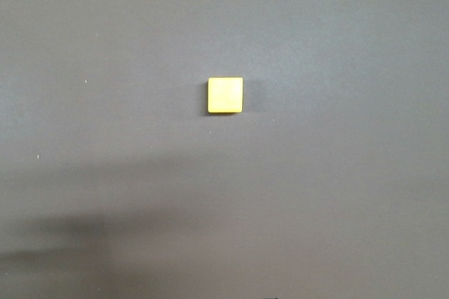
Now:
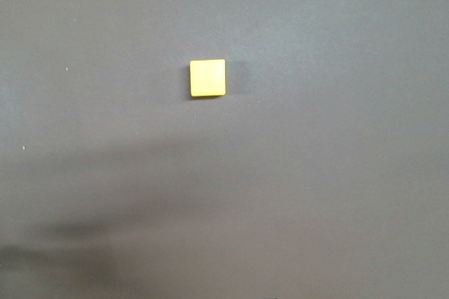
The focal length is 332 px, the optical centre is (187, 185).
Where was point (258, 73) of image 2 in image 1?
[274, 92]
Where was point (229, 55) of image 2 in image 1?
[246, 74]
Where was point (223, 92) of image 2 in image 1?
[240, 109]
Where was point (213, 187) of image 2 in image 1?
[225, 203]
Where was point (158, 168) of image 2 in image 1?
[171, 182]
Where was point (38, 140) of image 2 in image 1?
[52, 150]
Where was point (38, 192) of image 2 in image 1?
[50, 201]
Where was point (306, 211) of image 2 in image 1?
[317, 230]
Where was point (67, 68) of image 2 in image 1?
[86, 81]
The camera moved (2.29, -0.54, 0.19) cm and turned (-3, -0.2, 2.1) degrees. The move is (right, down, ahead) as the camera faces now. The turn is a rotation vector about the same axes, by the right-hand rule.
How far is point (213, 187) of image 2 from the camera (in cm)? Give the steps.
In image 1: (225, 203)
Lens distortion: small
With the camera's turn undone = (225, 203) rotated by (3, 0.2, -2.1) degrees = (226, 184)
Shift in x = 226 - 213 = 13 px
Pixels from centre = 226 - 187 = 39 px
Depth = (focal length × move right - pixels from centre × move ahead) / shift = (332 × 2.29 - 39 × 0.19) / 13 = (760.28 - 7.41) / 13 = 752.87 / 13 = 57.9 cm
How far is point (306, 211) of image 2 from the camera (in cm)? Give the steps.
In image 1: (317, 230)
Lens distortion: small
With the camera's turn undone = (317, 230) rotated by (3, 0.2, -2.1) degrees = (319, 208)
Shift in x = 319 - 306 = 13 px
Pixels from centre = 319 - 187 = 132 px
Depth = (focal length × move right - pixels from centre × move ahead) / shift = (332 × 2.29 - 132 × 0.19) / 13 = (760.28 - 25.08) / 13 = 735.2 / 13 = 56.6 cm
